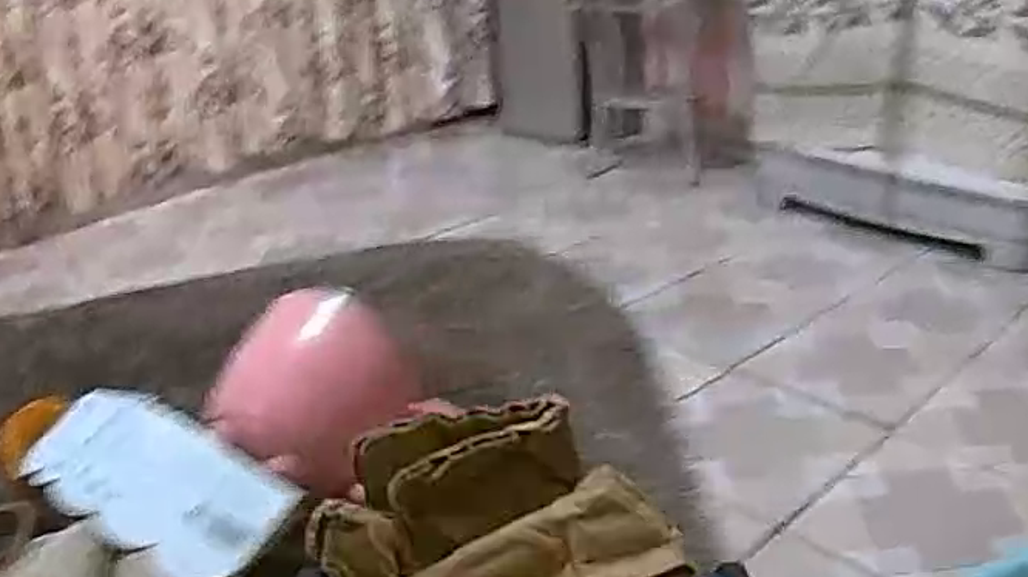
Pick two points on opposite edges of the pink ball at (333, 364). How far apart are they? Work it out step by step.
Real size: about 7.3 cm
Endpoints: (256, 460), (376, 311)
Size in the image = sqrt((376 - 256)^2 + (460 - 311)^2) = 191 px
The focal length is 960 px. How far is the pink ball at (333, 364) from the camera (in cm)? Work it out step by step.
Depth = focal length * real size / size in the image = 960 * 7.3 / 191 = 36.7 cm
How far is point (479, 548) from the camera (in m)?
0.117
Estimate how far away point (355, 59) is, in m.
2.865
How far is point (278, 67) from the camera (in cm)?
273.0
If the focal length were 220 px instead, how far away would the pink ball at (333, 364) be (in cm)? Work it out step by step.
Depth = focal length * real size / size in the image = 220 * 7.3 / 191 = 8.4 cm
